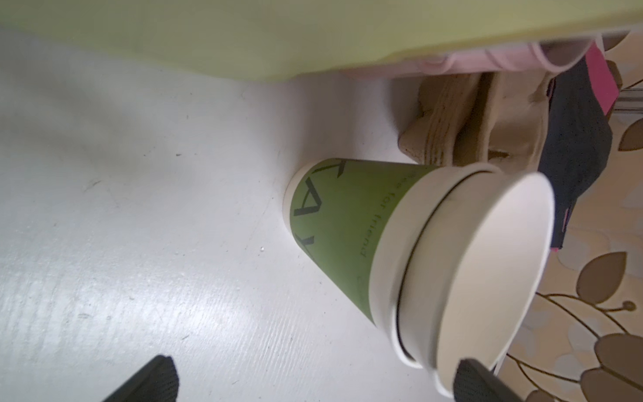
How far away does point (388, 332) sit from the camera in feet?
0.370

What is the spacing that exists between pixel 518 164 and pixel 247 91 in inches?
8.28

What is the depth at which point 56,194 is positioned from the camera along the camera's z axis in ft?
0.419

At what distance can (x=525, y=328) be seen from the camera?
631 millimetres

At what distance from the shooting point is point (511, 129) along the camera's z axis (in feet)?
0.786

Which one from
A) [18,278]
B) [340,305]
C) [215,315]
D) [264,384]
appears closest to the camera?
[18,278]

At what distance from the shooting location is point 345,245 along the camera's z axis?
0.134 metres

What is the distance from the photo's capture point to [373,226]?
121 millimetres

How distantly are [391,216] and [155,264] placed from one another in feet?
0.426

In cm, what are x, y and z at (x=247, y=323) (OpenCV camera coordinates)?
(-5.2, 8.2, 20.4)

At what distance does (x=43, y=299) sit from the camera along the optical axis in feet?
0.438

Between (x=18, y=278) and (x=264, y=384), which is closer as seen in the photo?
(x=18, y=278)

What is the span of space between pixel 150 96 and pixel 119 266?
8.2 cm

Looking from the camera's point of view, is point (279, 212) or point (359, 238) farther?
point (279, 212)

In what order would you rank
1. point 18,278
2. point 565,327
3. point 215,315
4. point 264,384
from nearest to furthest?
point 18,278
point 215,315
point 264,384
point 565,327

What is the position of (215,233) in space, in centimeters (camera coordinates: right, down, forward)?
(-6.4, 1.9, 17.4)

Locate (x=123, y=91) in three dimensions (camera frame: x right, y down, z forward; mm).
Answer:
(-91, -46, 133)

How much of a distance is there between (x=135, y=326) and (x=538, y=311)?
0.749m

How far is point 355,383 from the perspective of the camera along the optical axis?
0.299 meters

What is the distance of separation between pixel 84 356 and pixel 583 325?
0.778 meters

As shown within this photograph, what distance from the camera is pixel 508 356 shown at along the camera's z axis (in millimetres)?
637

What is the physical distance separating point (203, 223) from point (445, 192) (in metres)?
0.131
